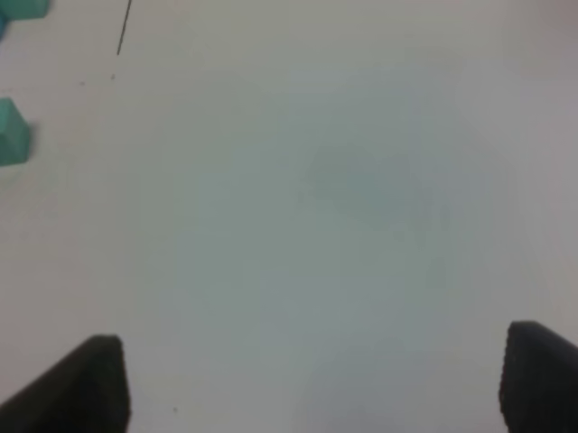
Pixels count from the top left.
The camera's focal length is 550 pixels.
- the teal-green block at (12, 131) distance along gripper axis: 36.0 cm.
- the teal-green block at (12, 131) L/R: Left.
